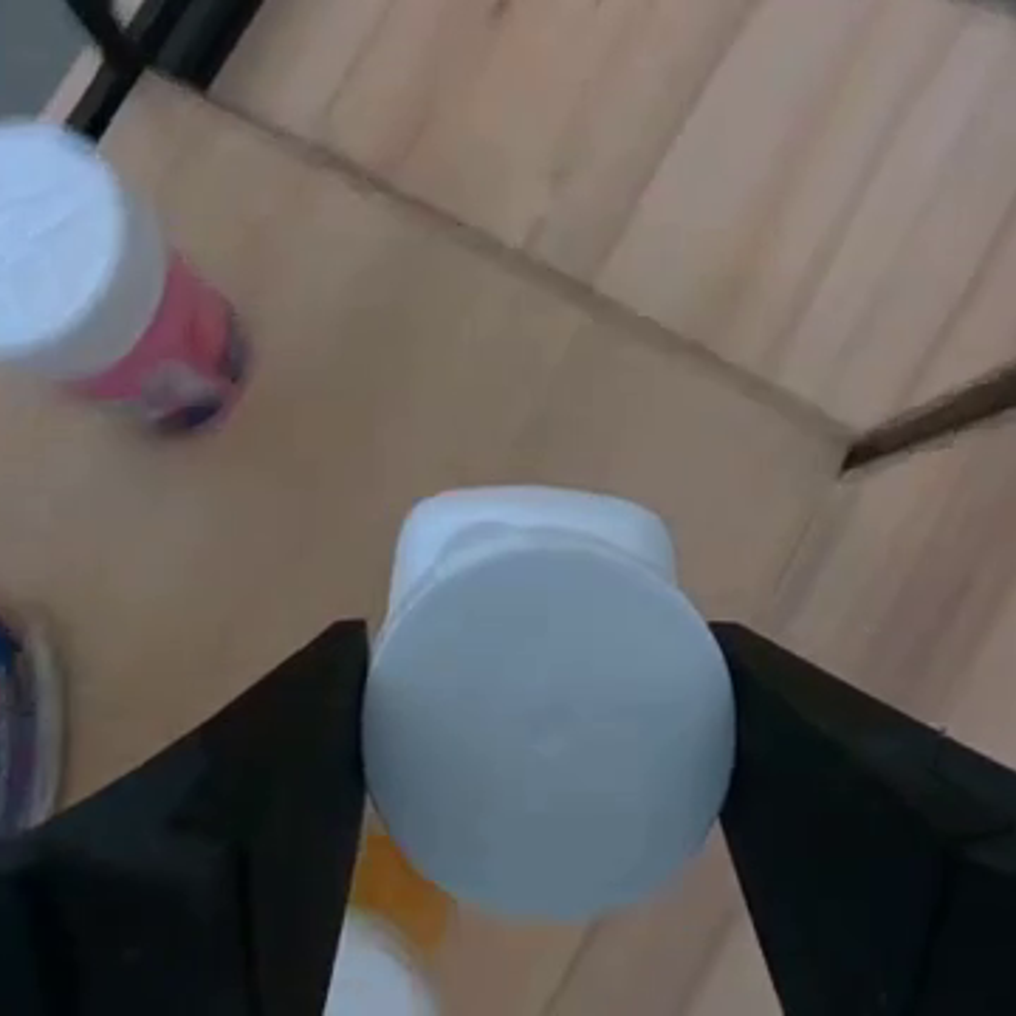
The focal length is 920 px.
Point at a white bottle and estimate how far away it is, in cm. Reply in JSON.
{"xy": [540, 692], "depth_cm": 9.2}
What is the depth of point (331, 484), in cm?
21.6
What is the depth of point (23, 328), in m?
0.14
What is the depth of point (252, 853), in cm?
6.1
